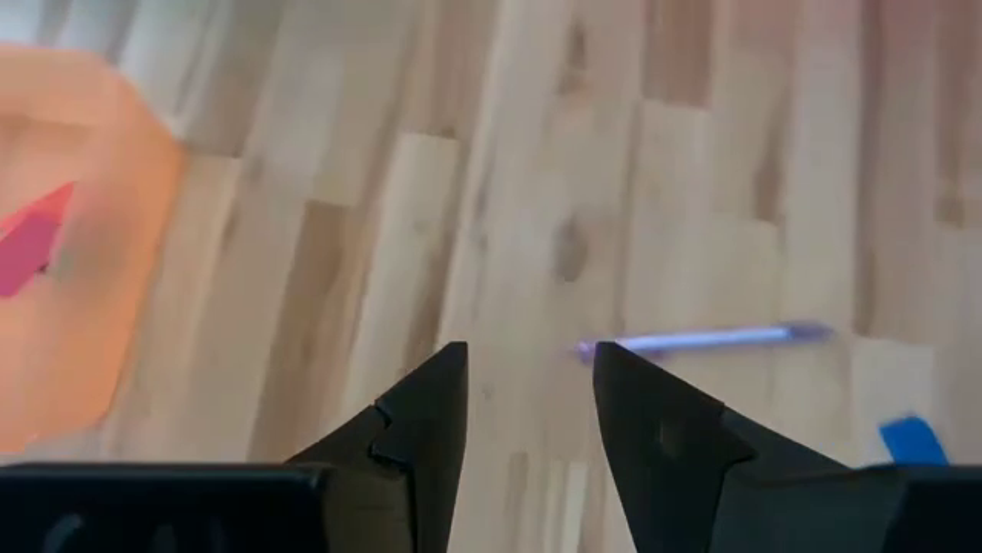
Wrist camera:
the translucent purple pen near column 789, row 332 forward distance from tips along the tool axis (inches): 5.6
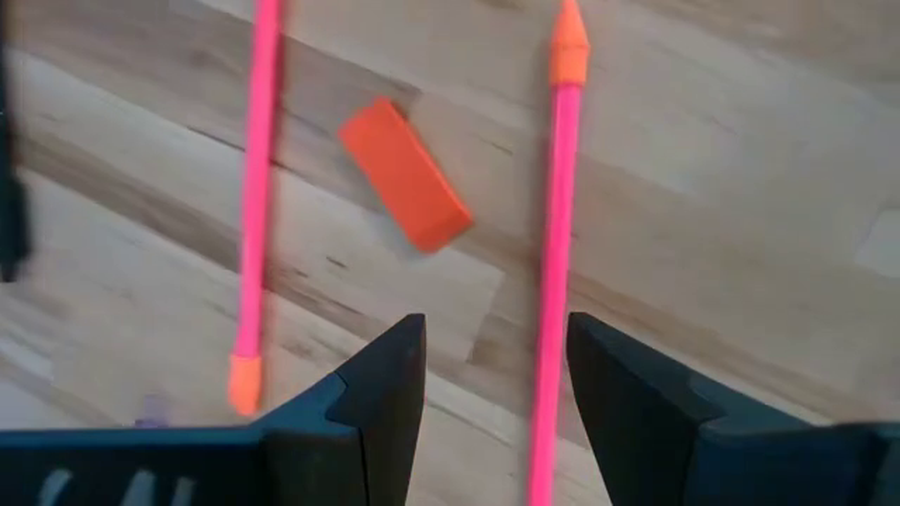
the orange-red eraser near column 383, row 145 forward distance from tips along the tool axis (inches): 2.3
